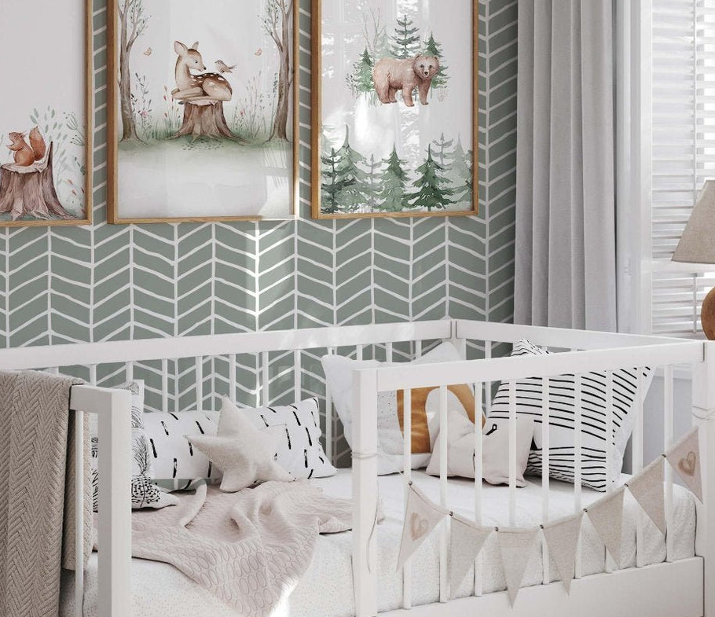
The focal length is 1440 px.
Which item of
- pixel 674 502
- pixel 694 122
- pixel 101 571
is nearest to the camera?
pixel 101 571

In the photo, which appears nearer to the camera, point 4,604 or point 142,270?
point 4,604

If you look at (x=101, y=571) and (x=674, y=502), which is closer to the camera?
(x=101, y=571)

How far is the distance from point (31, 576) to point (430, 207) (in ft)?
5.90

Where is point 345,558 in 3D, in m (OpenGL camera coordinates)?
(-0.02, -0.46, -2.68)

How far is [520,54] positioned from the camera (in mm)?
3988

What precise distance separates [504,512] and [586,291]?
96 centimetres

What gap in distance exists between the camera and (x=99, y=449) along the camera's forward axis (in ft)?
7.62

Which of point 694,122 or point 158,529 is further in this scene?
point 694,122

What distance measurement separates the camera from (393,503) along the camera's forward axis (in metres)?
3.06

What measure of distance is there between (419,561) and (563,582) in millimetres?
356

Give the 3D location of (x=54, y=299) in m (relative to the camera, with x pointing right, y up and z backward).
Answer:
(-0.70, 0.02, -3.31)

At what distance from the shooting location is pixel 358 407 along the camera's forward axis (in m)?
2.62

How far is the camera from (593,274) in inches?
149

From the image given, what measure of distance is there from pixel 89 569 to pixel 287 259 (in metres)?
1.37

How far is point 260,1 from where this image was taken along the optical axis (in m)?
3.55

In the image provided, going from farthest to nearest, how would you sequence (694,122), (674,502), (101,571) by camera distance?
(694,122) > (674,502) > (101,571)

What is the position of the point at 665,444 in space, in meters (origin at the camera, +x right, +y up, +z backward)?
(0.67, -0.29, -3.15)

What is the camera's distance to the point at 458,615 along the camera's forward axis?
2.83m

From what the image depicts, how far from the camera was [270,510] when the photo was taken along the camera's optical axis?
2855mm

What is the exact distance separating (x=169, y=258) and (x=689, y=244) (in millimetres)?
1283

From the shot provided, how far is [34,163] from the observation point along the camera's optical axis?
3243 mm

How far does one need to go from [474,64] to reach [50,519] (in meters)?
2.02
